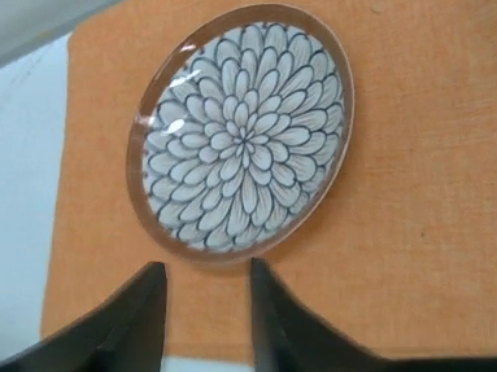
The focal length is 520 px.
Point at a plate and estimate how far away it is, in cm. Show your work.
Position in the image: (242, 128)
Endpoints: (180, 254), (302, 11)
Size in pixels = √((302 − 180)² + (254 − 11)²) = 272 px
Actual size ≈ 19.9 cm
Distance = focal length × actual size ÷ size in pixels = 520 × 19.9 ÷ 272 = 38.0 cm
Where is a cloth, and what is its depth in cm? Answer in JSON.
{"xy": [472, 230], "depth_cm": 29.7}
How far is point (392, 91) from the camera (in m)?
0.349
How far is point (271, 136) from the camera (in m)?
0.392
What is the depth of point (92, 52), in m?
0.541
